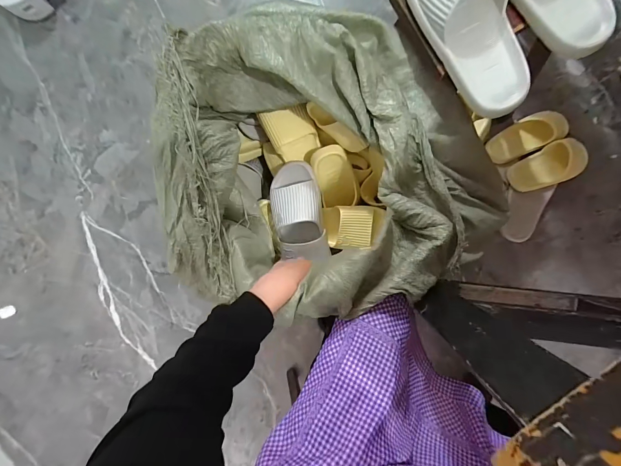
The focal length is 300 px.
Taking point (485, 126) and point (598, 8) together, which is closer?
point (598, 8)

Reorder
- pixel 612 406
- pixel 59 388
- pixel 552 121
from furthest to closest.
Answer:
pixel 59 388 → pixel 552 121 → pixel 612 406

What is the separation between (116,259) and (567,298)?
136.3cm

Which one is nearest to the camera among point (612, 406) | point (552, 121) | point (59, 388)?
point (612, 406)

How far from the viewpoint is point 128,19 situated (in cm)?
109.1

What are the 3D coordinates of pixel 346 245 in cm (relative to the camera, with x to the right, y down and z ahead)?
(7.9, 2.7, 66.4)

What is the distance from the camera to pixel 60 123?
1.164m

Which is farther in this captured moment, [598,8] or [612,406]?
[598,8]

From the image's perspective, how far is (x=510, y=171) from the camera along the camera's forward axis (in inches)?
34.42

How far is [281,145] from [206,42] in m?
0.238

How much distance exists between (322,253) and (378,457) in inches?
14.45

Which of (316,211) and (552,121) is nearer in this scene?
(316,211)

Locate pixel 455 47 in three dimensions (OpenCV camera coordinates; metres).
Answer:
(0.211, -0.269, 0.433)

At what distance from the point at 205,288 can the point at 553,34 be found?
67.4 centimetres

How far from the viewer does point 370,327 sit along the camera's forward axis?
46.3 centimetres

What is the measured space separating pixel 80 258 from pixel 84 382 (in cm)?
48.0

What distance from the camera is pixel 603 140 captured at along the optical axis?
0.913 metres

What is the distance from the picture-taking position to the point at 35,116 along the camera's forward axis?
1.202m

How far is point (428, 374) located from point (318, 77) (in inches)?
23.27

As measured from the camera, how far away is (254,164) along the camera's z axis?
2.689 feet

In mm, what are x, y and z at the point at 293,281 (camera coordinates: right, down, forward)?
(-24, 71, 437)

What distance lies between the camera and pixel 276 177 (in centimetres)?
65.8

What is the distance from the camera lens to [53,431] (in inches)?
47.79
